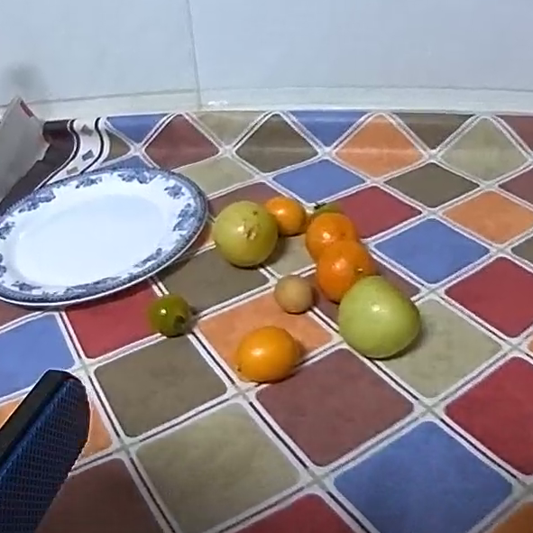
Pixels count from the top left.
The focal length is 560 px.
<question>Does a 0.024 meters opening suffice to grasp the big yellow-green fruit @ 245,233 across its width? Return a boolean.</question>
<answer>False</answer>
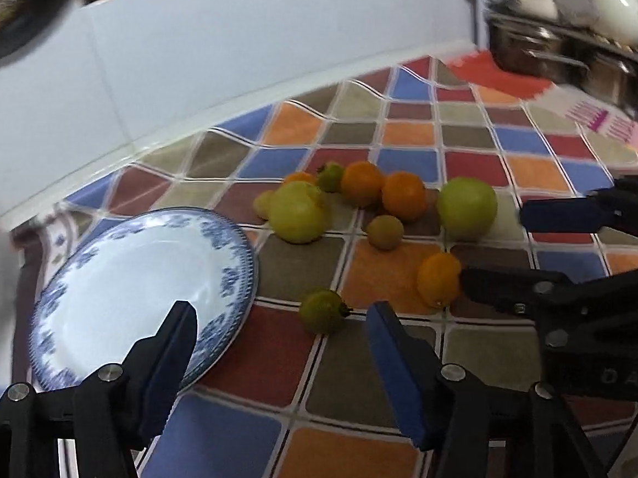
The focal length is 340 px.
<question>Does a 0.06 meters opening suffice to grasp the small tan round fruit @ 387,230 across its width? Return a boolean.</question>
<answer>True</answer>
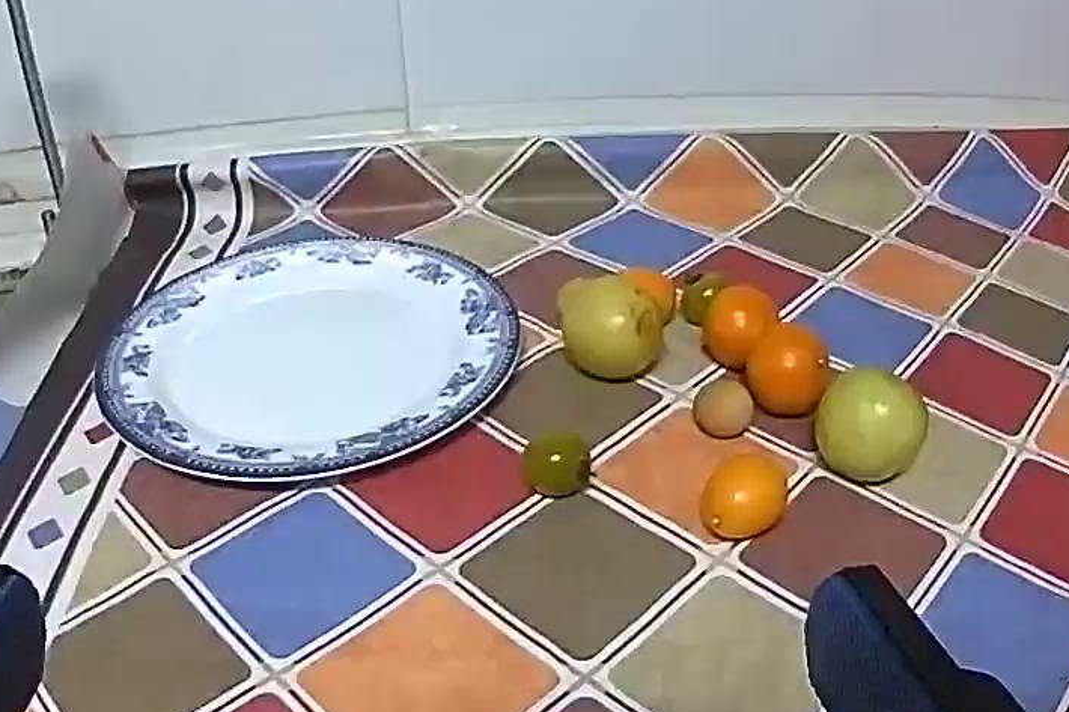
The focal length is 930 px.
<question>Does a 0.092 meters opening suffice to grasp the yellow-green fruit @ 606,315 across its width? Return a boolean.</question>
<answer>True</answer>
